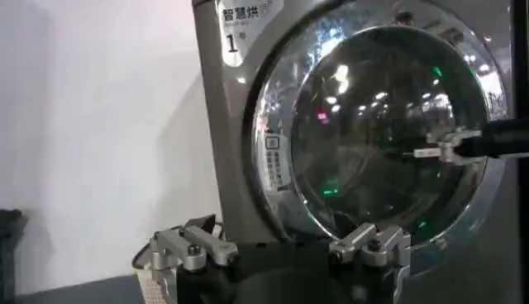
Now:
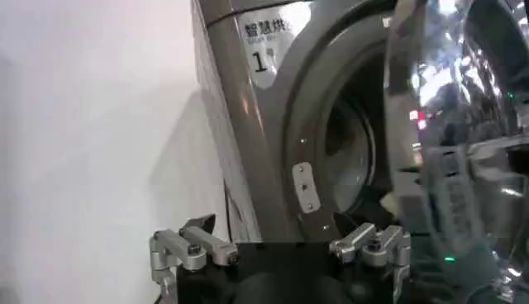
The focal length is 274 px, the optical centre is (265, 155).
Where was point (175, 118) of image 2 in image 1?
[187, 85]
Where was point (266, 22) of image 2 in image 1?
[242, 9]
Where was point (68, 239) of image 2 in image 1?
[84, 179]
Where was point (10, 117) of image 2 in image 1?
[45, 66]
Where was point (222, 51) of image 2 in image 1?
[203, 31]
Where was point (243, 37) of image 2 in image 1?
[220, 20]
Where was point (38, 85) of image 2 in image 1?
[70, 40]
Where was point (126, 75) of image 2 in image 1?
[147, 39]
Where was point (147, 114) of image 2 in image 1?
[162, 78]
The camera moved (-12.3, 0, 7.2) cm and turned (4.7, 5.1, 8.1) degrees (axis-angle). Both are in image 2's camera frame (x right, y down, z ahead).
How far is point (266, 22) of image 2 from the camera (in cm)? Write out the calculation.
Same point in image 1: (242, 9)
Lens distortion: small
With the camera's turn undone = (242, 9) rotated by (-4.7, -5.1, -8.1) degrees = (200, 41)
Shift in x = 200 - 266 = -66 px
Pixels from centre = 200 - 265 = -65 px
Depth = (focal length * move right - pixels from centre * move ahead) / shift = (274 * (-12.3) - (-65) * 7.2) / (-66) = (-3370.2 - (-468)) / (-66) = -2902.2 / (-66) = 44.0 cm
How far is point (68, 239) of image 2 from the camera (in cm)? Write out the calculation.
Same point in image 1: (84, 179)
Lens distortion: small
With the camera's turn undone = (84, 179) rotated by (-4.7, -5.1, -8.1) degrees = (51, 234)
Shift in x = 51 - 68 = -17 px
Pixels from centre = 51 - 265 = -214 px
Depth = (focal length * move right - pixels from centre * move ahead) / shift = (274 * (-12.3) - (-214) * 7.2) / (-17) = (-3370.2 - (-1540.8)) / (-17) = -1829.4 / (-17) = 107.6 cm
